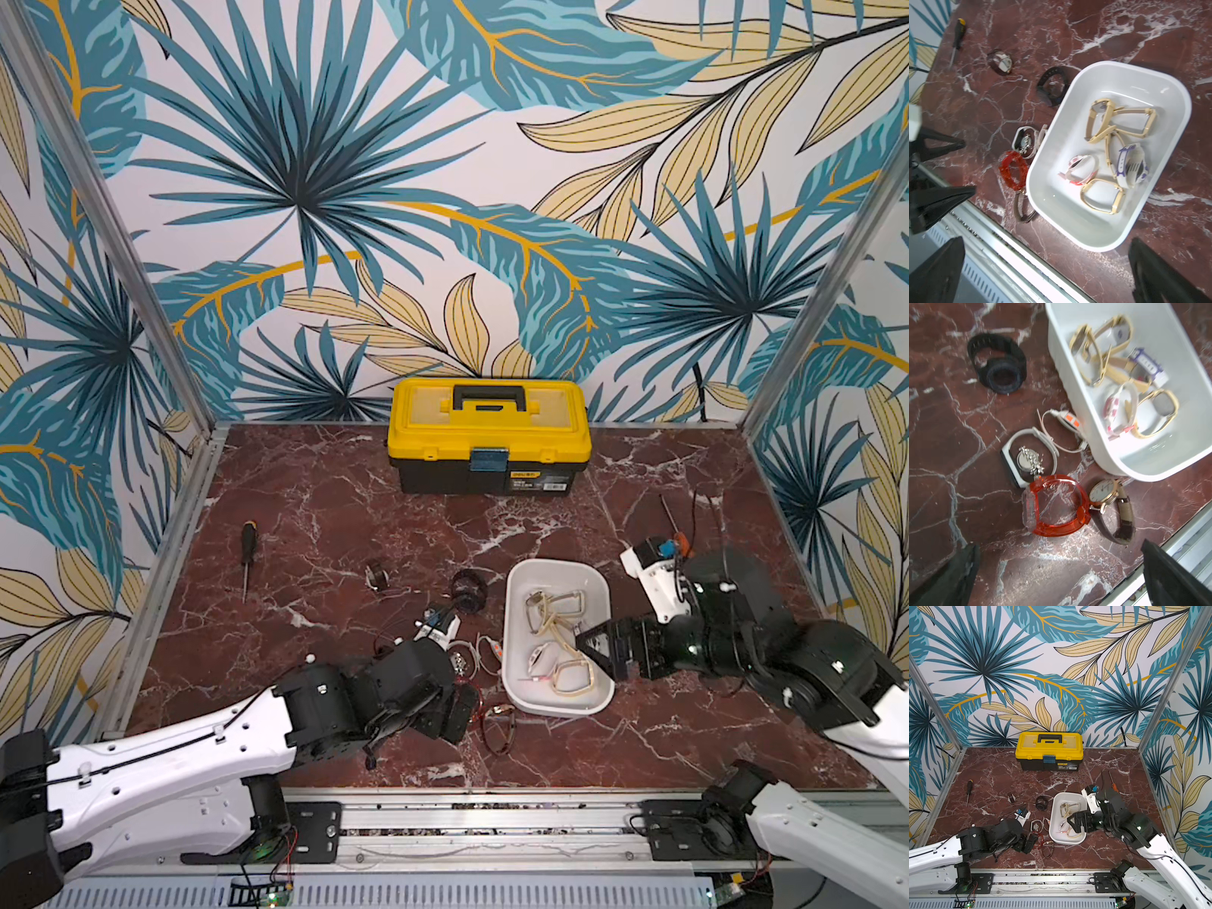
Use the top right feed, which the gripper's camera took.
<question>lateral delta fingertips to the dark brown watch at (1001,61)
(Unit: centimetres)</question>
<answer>10.5 left</answer>
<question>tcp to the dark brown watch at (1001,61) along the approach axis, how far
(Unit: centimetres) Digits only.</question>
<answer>40.1</answer>
